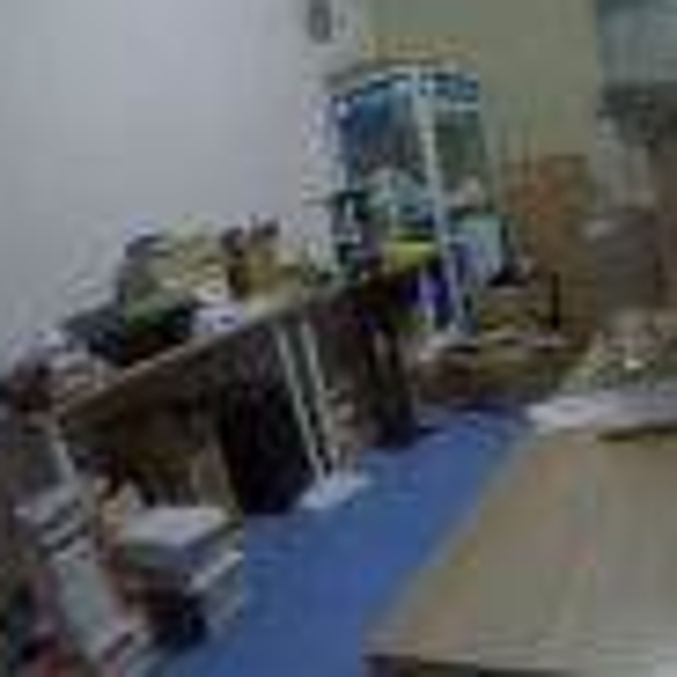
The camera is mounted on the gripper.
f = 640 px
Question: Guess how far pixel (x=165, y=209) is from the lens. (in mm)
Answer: I'd estimate 2799 millimetres.

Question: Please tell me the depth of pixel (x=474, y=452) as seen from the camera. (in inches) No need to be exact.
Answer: 100 inches, roughly.

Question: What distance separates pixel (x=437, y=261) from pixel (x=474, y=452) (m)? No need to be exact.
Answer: Just about 1.33 metres.

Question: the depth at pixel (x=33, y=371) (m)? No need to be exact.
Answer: I'd say 1.75 metres.

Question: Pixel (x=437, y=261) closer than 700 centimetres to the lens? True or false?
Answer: true

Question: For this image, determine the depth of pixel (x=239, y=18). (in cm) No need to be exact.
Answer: About 326 centimetres from the camera.

